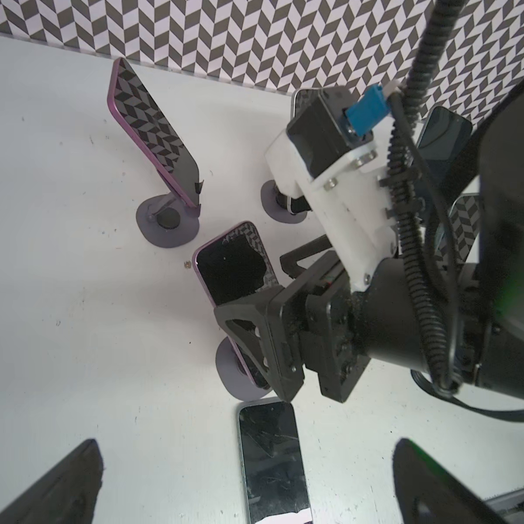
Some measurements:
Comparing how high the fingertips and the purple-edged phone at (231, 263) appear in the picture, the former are lower.
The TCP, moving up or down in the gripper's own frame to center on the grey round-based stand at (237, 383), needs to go 18 cm down.
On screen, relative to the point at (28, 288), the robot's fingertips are lower.
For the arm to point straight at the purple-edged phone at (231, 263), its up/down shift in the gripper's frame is 2 cm down.
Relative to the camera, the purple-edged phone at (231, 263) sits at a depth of 28 cm.
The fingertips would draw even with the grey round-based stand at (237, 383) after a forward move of 20 cm.
